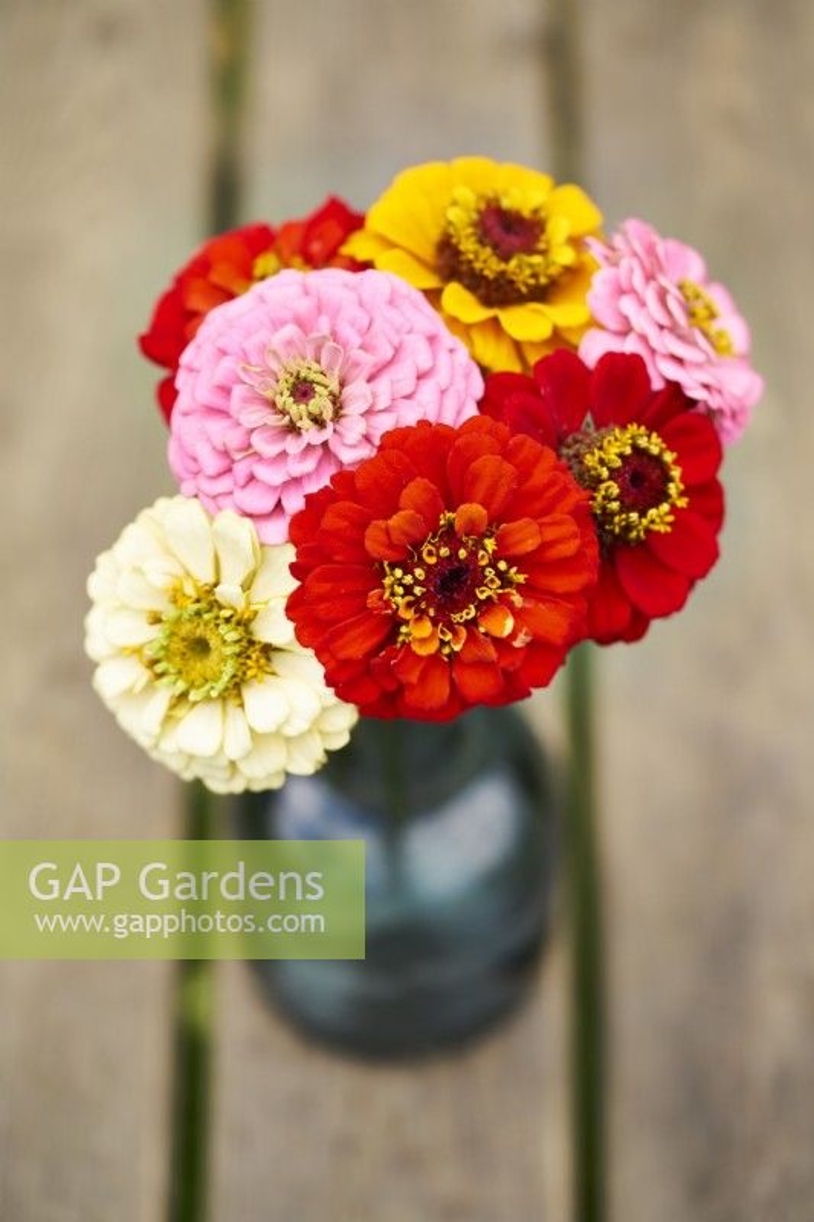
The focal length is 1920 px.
| estimated width of the vase @ (423, 880) | 0.105 meters |
| camera-to-dark red zinnia @ (443, 570) distance | 0.441 meters |
| further back: the posy of flowers @ (413, 465) or the vase @ (423, 880) | the vase |
| width (the yellow zinnia @ (487, 252)) | 0.058 meters |
| the dark red zinnia @ (443, 570) real width | 0.068 meters |
